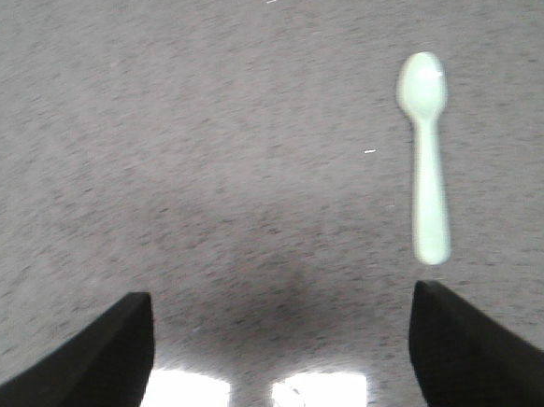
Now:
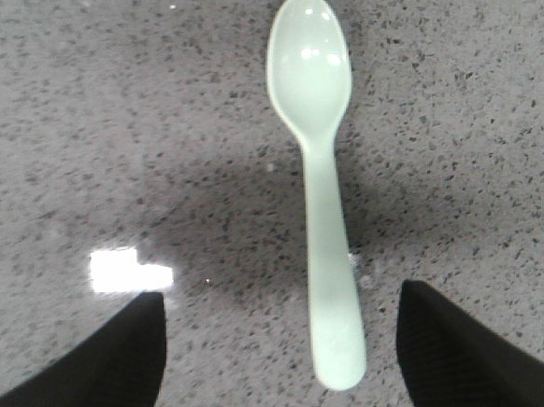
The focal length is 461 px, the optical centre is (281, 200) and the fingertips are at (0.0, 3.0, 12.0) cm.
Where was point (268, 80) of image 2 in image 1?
[399, 94]
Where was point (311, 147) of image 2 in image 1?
[422, 125]
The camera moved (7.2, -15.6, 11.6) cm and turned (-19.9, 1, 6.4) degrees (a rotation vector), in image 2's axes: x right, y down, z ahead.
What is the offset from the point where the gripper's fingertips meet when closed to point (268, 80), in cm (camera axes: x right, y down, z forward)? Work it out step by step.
Match in image 1: (399, 94)
Lens distortion: small
Corrected for the turn = (399, 94) rotated by (19.9, -1, -6.4) degrees = (385, -112)
Parallax in y = -112 - 80 = -192 px
Pixels from centre = -112 - 200 = -312 px
Depth = (focal length * move down - pixels from centre * move ahead) / parallax = (461 * (-15.6) - (-312) * 11.6) / (-192) = (-7191.6 - (-3619.2)) / (-192) = -3572.4 / (-192) = 18.6 cm
Right of the camera = (x - centre x) * depth / focal length = (268 - 281) * 18.6 / 461 = -0.5 cm
Down from the camera = (y - centre y) * depth / focal length = (80 - 200) * 18.6 / 461 = -4.8 cm
From the fingertips = (right, down, depth) - fingertips = (-0.5, -4.8, 18.6) - (0.0, 3.0, 12.0) = (-0.5, -7.8, 6.6) cm
Would closing now pinch that exact spot? no
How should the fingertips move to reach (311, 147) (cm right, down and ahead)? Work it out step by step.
Match in image 1: (422, 125)
Lens distortion: small
Corrected for the turn = (422, 125) rotated by (19.9, -1, -6.4) degrees = (412, -74)
Parallax in y = -74 - 147 = -221 px
Pixels from centre = -74 - 200 = -274 px
Depth = (focal length * move down - pixels from centre * move ahead) / parallax = (461 * (-15.6) - (-274) * 11.6) / (-221) = (-7191.6 - (-3178.4)) / (-221) = -4013.2 / (-221) = 18.2 cm
Right of the camera = (x - centre x) * depth / focal length = (311 - 281) * 18.2 / 461 = 1.2 cm
Down from the camera = (y - centre y) * depth / focal length = (147 - 200) * 18.2 / 461 = -2.1 cm
From the fingertips = (right, down, depth) - fingertips = (1.2, -2.1, 18.2) - (0.0, 3.0, 12.0) = (1.2, -5.1, 6.2) cm
Would closing now pinch that exact spot? no
